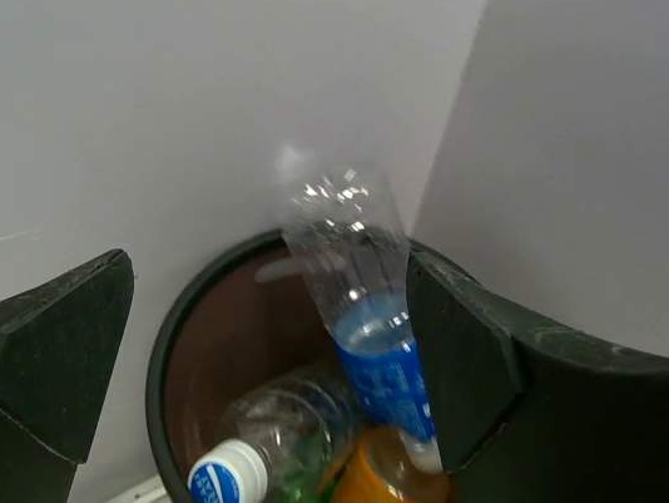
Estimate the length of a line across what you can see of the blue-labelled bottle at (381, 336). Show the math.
True size ≈ 16.8 cm
Edge pixels: (322, 171), (420, 442)
Size in the image = √((420 − 322)² + (442 − 171)²) = 288 px
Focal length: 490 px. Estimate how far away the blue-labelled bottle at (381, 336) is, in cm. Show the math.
Distance from the camera = focal length × true size / size in the image = 490 × 16.8 / 288 = 28.6 cm
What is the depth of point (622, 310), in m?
0.263
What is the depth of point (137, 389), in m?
0.366
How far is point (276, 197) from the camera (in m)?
0.303
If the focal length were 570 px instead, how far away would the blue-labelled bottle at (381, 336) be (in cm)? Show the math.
Distance from the camera = focal length × true size / size in the image = 570 × 16.8 / 288 = 33.2 cm
